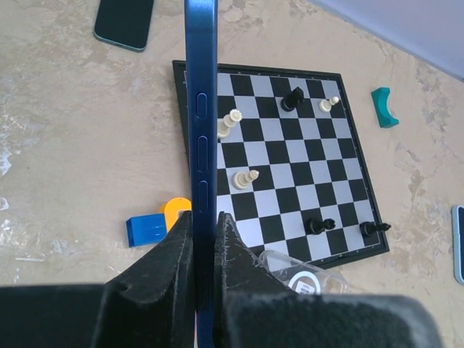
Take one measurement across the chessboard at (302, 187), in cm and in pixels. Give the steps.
Real size ≈ 30.5 cm
Edges: (302, 260), (303, 71)
Apparent size = √((303 - 302)² + (260 - 71)²) = 189 px
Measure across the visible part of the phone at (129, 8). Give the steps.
Real size ≈ 7.0 cm
Edges: (100, 3), (152, 12)
Apparent size = √((152 - 100)² + (12 - 3)²) = 53 px
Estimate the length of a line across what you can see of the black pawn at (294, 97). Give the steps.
Real size ≈ 4.0 cm
Edges: (283, 109), (301, 91)
Apparent size = √((301 - 283)² + (109 - 91)²) = 25 px
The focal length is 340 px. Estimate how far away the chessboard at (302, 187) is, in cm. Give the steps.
Distance = focal length × real size / apparent size = 340 × 30.5 / 189 = 54.9 cm
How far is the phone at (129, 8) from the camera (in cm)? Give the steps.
Distance = focal length × real size / apparent size = 340 × 7.0 / 53 = 44.9 cm
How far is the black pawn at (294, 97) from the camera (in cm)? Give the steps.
Distance = focal length × real size / apparent size = 340 × 4.0 / 25 = 54.4 cm
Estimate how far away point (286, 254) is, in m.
0.455
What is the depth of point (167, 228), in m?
0.385
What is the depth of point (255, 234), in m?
0.443
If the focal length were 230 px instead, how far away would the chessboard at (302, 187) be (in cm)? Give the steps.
Distance = focal length × real size / apparent size = 230 × 30.5 / 189 = 37.1 cm
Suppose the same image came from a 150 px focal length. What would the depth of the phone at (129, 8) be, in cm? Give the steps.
Distance = focal length × real size / apparent size = 150 × 7.0 / 53 = 19.8 cm
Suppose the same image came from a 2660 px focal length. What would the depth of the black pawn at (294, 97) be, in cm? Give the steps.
Distance = focal length × real size / apparent size = 2660 × 4.0 / 25 = 425.6 cm
